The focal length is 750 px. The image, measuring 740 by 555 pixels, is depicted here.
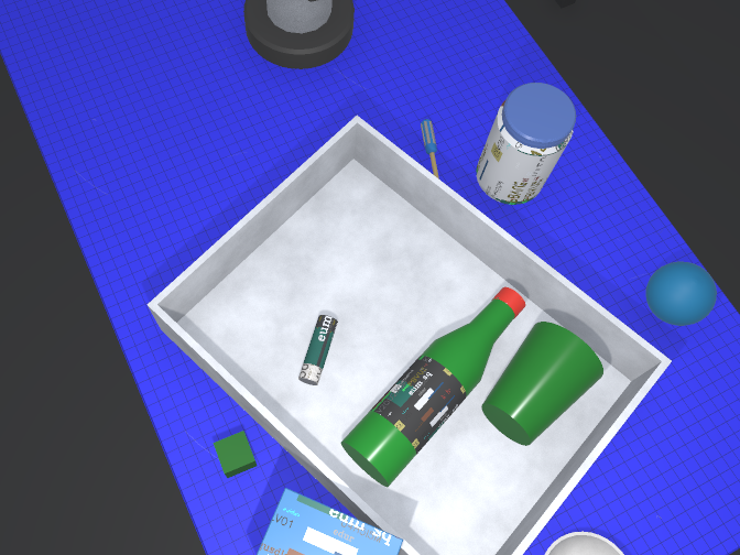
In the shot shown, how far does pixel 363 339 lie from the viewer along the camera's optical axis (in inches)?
30.78

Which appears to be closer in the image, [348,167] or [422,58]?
[348,167]

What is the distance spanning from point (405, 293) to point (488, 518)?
0.790ft

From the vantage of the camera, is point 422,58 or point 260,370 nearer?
point 260,370

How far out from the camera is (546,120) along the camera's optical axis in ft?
2.47

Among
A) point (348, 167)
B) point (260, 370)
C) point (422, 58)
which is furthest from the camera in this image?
point (422, 58)

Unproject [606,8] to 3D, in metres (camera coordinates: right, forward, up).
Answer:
(0.643, 2.079, 0.735)

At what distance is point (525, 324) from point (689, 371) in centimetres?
17.5

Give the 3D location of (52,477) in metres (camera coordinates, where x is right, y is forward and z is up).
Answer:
(-0.648, 1.489, -0.408)

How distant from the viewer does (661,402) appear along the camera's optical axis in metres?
0.78

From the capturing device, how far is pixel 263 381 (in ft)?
2.48

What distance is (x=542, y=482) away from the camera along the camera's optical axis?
2.425 ft

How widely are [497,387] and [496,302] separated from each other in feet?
0.30

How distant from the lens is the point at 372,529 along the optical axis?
0.55 metres

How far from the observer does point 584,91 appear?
77.31 inches

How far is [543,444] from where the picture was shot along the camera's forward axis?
754 millimetres

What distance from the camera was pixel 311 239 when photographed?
822 mm

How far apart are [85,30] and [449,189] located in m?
0.51

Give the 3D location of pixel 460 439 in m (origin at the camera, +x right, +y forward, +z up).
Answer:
(0.090, 0.749, -0.161)

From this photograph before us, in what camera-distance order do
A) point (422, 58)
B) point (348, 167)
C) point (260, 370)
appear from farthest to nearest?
point (422, 58) → point (348, 167) → point (260, 370)

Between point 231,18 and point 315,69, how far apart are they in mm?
132

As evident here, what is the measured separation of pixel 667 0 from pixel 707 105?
348 millimetres

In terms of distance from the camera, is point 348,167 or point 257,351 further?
point 348,167
